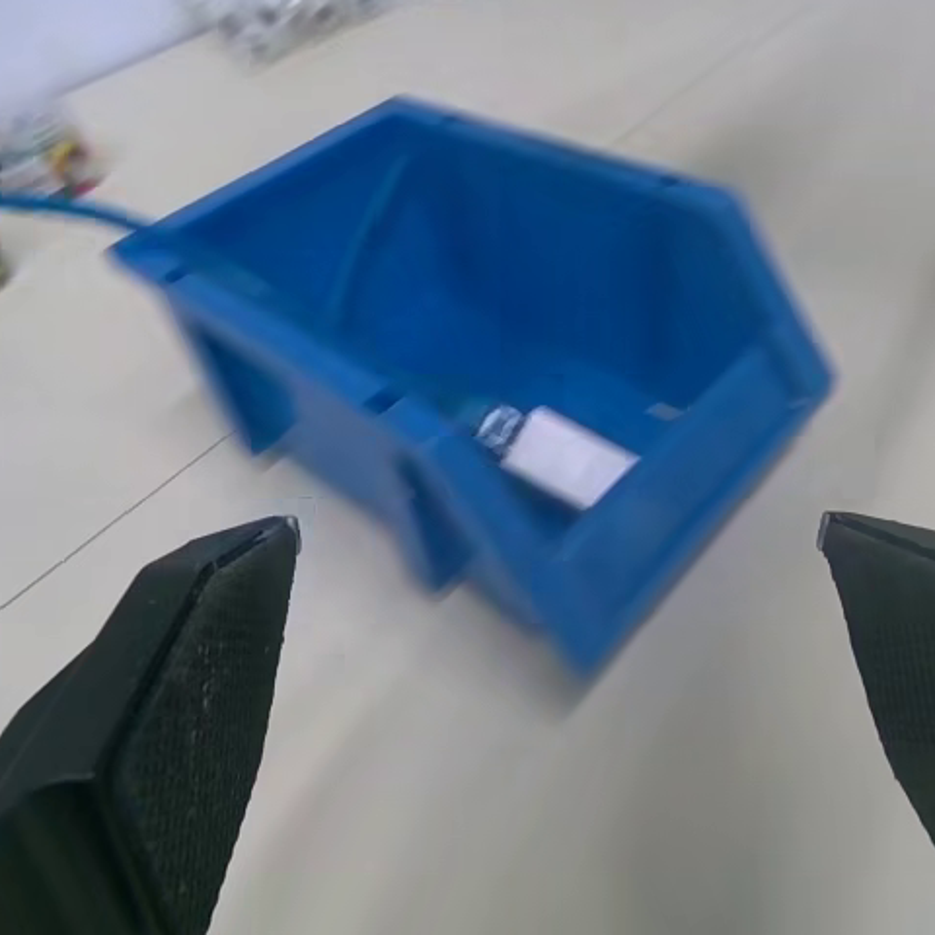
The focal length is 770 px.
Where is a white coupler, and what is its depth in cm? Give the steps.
Position in the image: (571, 456)
Endpoints: (534, 485), (569, 420)
Apparent span = √((569 − 534)² + (485 − 420)²) = 74 px
Physical span ≈ 2.3 cm
Distance = focal length × physical span ÷ apparent span = 770 × 2.3 ÷ 74 = 23.9 cm
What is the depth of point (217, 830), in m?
0.07
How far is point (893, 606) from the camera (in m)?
0.09
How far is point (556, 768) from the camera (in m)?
0.19
